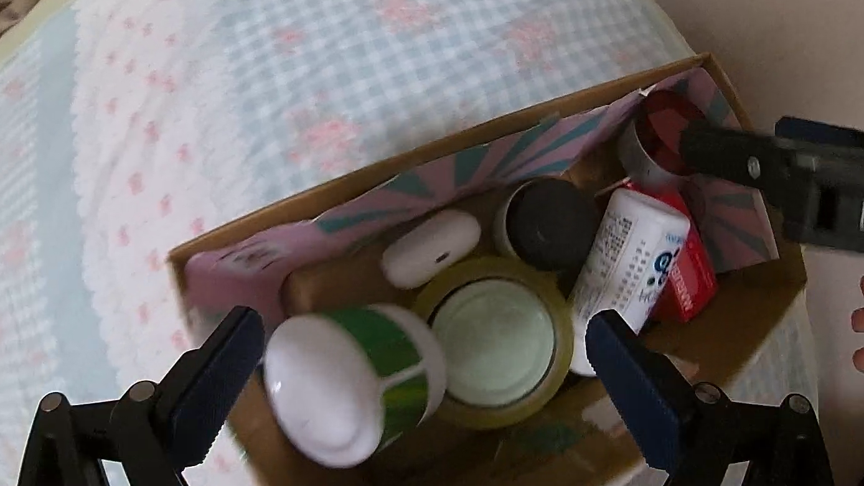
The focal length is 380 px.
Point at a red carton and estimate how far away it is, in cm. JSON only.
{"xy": [685, 279], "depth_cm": 20.2}
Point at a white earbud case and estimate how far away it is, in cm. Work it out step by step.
Position in the image: (433, 248)
Edge pixels: (386, 278), (476, 217)
Size in the image = √((476 - 386)² + (278 - 217)²) = 109 px
Physical size ≈ 6.4 cm
Depth = focal length × physical size / size in the image = 380 × 6.4 / 109 = 22.3 cm
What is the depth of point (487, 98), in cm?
28.6
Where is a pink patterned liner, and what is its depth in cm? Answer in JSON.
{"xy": [477, 164], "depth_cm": 18.7}
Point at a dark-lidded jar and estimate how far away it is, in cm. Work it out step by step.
Position in the image: (548, 220)
Edge pixels: (526, 265), (568, 181)
Size in the image = √((568 - 526)² + (265 - 181)²) = 94 px
Physical size ≈ 5.4 cm
Depth = focal length × physical size / size in the image = 380 × 5.4 / 94 = 21.8 cm
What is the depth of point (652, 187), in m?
0.211
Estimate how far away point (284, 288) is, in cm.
23.7
